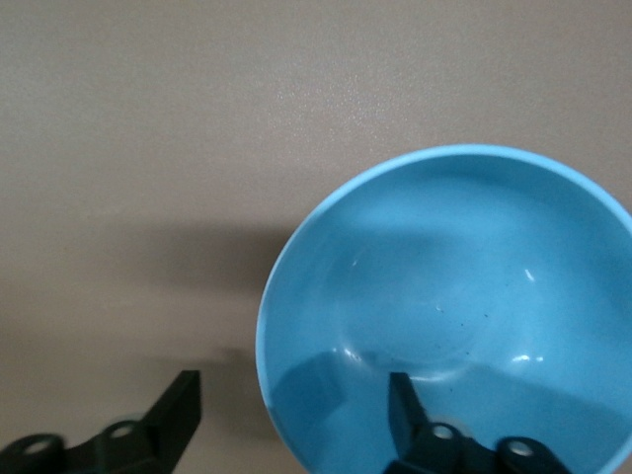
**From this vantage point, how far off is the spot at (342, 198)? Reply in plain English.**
That's 0.131 m.

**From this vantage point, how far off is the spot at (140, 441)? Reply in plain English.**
That's 0.104 m.

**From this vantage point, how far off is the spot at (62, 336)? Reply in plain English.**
That's 0.189 m.

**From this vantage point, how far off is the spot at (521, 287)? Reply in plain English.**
That's 0.158 m.

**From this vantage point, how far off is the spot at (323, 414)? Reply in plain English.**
That's 0.152 m.

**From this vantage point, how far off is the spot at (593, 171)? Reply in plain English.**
That's 0.166 m.

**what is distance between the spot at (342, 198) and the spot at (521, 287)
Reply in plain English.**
approx 0.088 m

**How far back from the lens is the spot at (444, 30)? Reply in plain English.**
The depth is 0.159 m.

